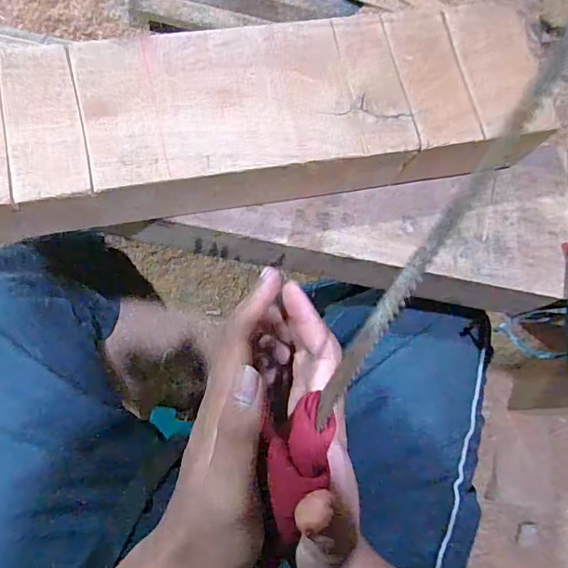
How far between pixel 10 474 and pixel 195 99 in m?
0.35

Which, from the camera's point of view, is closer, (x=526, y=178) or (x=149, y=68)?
(x=149, y=68)

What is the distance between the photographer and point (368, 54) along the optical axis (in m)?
0.37

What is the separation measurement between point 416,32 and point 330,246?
174 millimetres

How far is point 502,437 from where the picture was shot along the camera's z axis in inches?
43.05

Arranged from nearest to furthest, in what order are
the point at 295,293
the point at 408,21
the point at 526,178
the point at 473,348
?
the point at 295,293 < the point at 408,21 < the point at 526,178 < the point at 473,348

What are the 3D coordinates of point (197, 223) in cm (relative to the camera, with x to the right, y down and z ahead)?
(-6.9, -4.7, 37.3)

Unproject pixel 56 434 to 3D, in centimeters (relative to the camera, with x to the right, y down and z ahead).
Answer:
(-21.1, 13.9, 41.8)

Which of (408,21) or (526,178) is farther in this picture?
(526,178)

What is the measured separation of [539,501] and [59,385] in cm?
111.7

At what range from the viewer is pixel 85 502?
16.16 inches

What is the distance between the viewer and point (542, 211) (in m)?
0.43

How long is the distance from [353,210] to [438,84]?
0.361 ft

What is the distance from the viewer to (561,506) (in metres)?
1.15

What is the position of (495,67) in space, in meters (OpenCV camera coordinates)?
(0.160, -0.165, 0.387)

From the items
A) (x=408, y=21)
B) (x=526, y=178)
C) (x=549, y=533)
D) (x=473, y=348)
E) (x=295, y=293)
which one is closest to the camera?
(x=295, y=293)

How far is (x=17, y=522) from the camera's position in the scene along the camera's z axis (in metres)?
0.39

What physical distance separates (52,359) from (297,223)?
0.890ft

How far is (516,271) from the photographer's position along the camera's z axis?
0.41 meters

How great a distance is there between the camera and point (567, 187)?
1.439ft

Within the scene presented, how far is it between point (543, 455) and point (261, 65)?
1145 millimetres

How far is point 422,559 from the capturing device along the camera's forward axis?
430 millimetres

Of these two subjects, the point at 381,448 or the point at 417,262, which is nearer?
the point at 417,262
